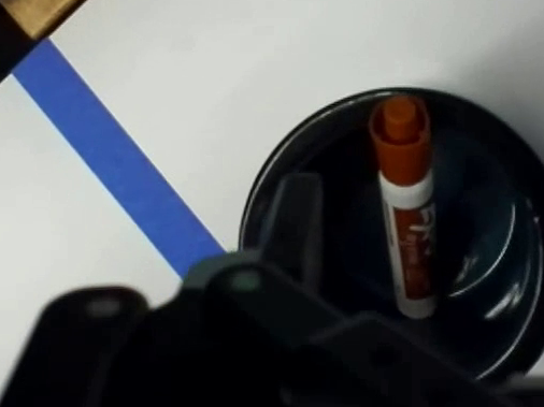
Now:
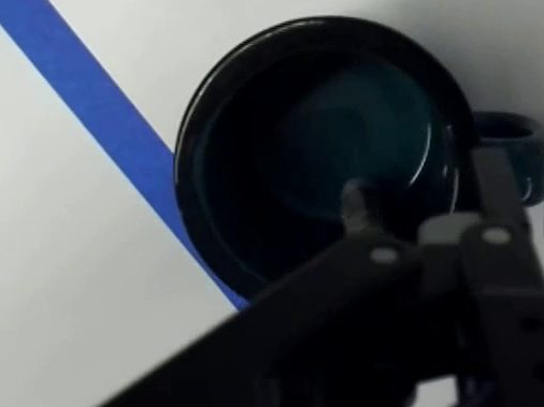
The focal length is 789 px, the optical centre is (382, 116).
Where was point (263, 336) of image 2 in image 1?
on the gripper
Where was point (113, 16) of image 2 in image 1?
[179, 134]
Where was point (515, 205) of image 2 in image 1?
on the gripper
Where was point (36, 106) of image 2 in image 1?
[107, 227]
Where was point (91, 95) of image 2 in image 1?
[160, 213]
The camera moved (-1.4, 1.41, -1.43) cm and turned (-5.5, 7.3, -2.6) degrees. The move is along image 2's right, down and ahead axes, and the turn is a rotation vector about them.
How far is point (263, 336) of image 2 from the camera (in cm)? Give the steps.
Same point in image 1: it moves with the camera, so can't triangulate
Depth ~ 10.1 cm
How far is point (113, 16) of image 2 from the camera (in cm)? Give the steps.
Same point in image 1: (179, 134)
Lens distortion: small
Without the rotation = (179, 134) rotated by (5.5, -7.3, 2.6) degrees = (68, 45)
Shift in x = 68 - 113 = -45 px
Pixels from centre = 68 - 382 = -314 px
Depth = (focal length * move right - pixels from centre * move ahead) / shift = (789 * (-1.4) - (-314) * (-1.43)) / (-45) = (-1104.6 - 449.02) / (-45) = -1553.62 / (-45) = 34.5 cm
